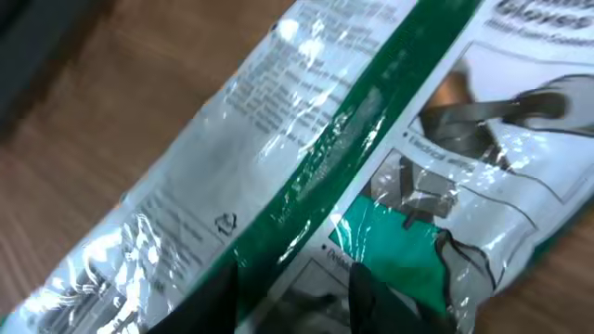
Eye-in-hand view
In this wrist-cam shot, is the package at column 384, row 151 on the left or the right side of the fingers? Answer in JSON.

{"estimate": "right"}

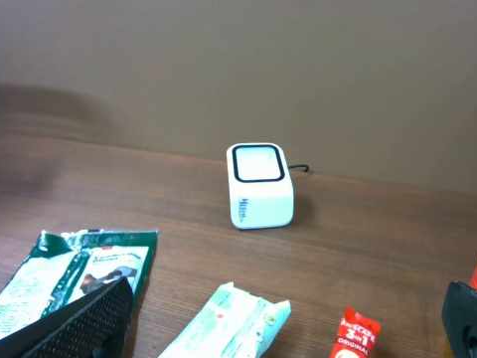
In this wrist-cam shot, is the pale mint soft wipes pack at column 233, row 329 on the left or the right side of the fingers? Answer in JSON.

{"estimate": "left"}

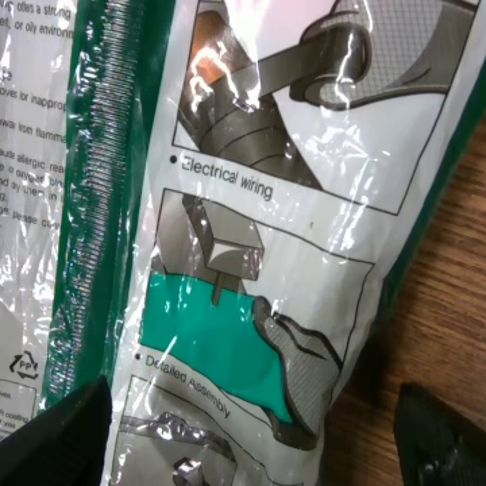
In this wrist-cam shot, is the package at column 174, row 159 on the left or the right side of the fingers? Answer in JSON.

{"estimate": "left"}

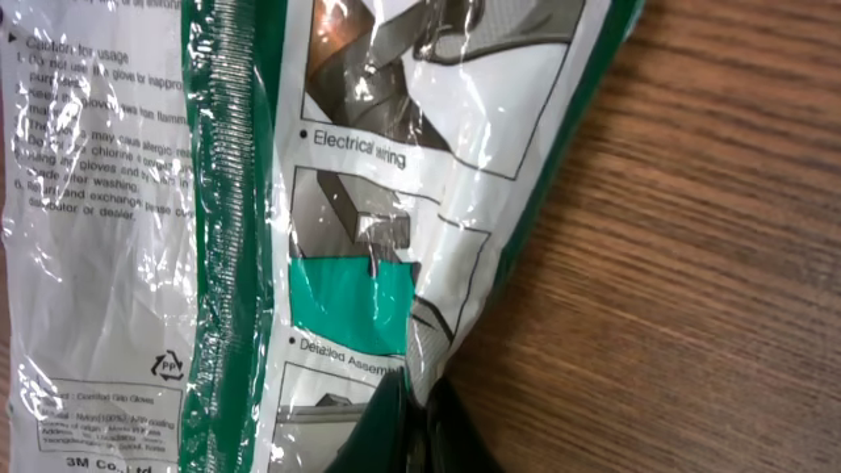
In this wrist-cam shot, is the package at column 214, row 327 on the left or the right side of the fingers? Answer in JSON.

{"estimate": "left"}

